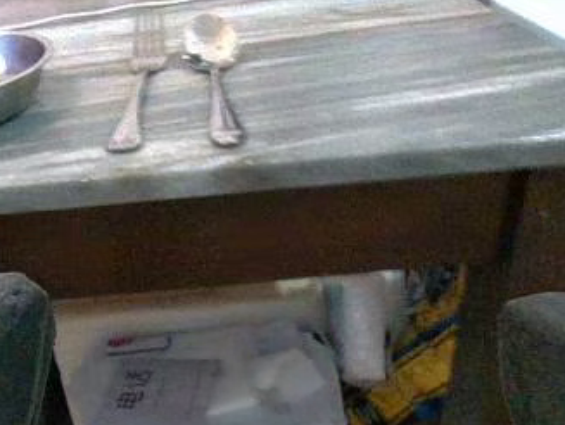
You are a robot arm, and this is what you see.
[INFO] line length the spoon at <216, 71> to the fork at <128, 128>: 3.7 inches.
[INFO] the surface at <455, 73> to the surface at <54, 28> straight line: 14.1 inches.
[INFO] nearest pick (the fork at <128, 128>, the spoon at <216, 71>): The fork.
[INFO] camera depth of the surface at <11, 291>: 3.5 inches.
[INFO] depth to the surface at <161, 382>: 34.1 inches.
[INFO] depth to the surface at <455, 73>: 18.1 inches.
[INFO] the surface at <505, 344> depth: 4.1 inches.
